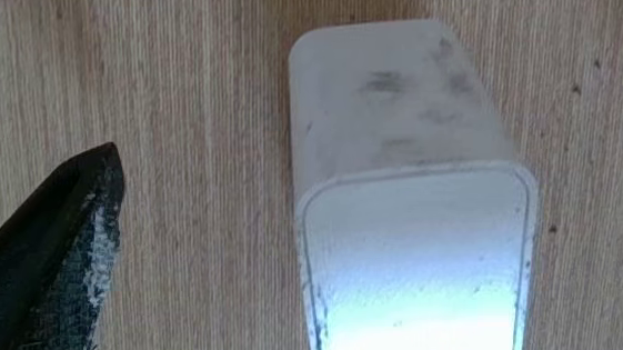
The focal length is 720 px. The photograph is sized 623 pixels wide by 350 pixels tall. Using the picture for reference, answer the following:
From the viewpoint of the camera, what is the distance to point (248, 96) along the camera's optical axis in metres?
0.13

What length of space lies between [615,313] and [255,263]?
0.246 feet

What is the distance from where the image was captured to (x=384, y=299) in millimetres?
88

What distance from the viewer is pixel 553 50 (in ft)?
0.43

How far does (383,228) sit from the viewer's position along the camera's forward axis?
3.33 inches

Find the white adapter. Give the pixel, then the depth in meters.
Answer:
(408, 237), 0.085 meters

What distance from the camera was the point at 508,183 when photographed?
0.08 m

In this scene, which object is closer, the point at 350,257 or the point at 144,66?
the point at 350,257

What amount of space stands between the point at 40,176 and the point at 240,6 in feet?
0.16

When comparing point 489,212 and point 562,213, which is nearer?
point 489,212

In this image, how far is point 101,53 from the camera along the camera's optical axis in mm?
131

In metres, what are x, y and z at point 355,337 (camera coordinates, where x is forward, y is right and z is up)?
(0.090, 0.006, -0.021)

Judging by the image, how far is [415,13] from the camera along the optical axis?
0.427 feet

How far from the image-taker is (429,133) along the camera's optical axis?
0.289 feet

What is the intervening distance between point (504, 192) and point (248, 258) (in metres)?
0.07

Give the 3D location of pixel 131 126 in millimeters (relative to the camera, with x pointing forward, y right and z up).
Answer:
(135, -33, 9)
